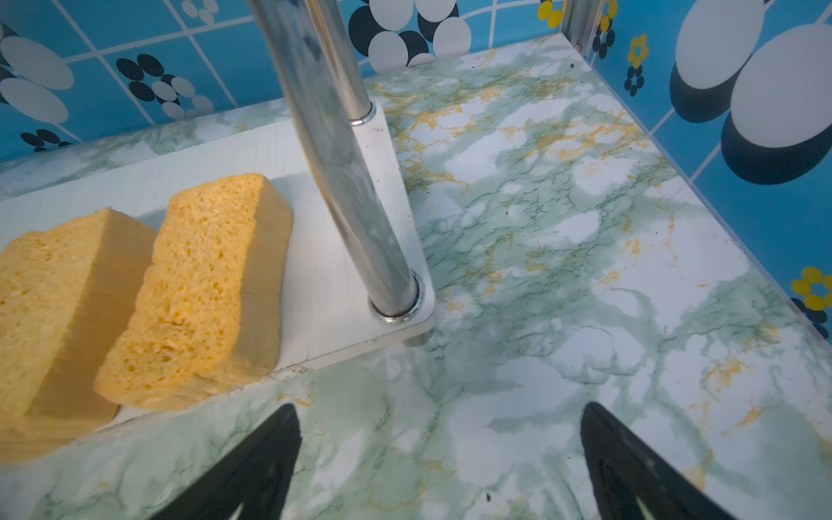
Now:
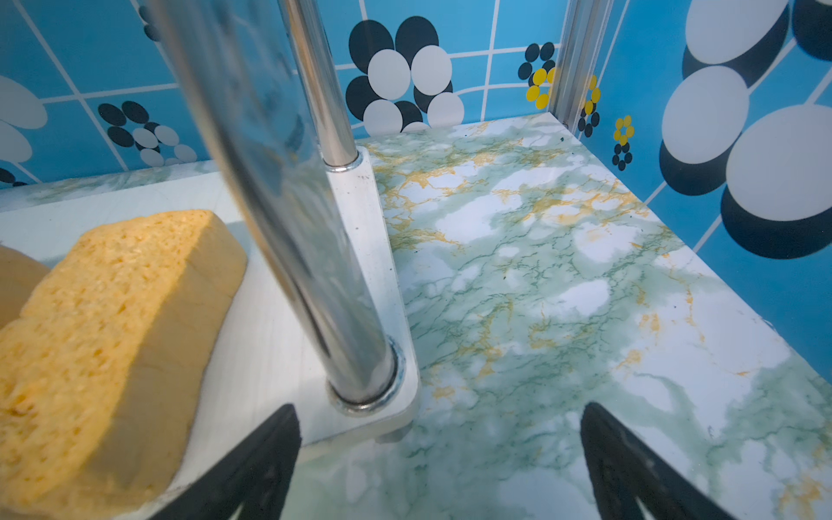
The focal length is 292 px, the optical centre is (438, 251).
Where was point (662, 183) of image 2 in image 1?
[670, 110]
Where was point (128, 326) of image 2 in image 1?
[229, 267]
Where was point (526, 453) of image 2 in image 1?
[518, 347]
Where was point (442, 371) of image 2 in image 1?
[454, 291]
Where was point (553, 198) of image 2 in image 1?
[557, 133]
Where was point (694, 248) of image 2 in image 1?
[691, 177]
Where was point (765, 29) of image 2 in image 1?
out of view
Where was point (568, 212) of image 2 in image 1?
[570, 147]
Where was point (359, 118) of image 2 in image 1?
[364, 54]
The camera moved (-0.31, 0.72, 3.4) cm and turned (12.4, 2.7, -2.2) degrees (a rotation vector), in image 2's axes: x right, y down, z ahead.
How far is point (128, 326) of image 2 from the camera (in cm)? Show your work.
Match in image 1: (229, 267)
Lens distortion: small
Corrected for the turn = (229, 267) rotated by (-12.4, -2.7, 2.2) degrees = (198, 325)
Shift in x = 198 - 128 = 70 px
Pixels from centre = 198 - 438 = -240 px
Depth = (focal length · move right - pixels from centre · move ahead) / shift = (292 · (-0.31) - (-240) · 3.4) / 70 = (-90.52 - (-816)) / 70 = 725.48 / 70 = 10.4 cm
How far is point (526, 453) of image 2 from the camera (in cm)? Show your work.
Match in image 1: (518, 347)
Lens distortion: small, but non-square pixels can throw off triangulation
Depth by eye ≈ 15.3 cm
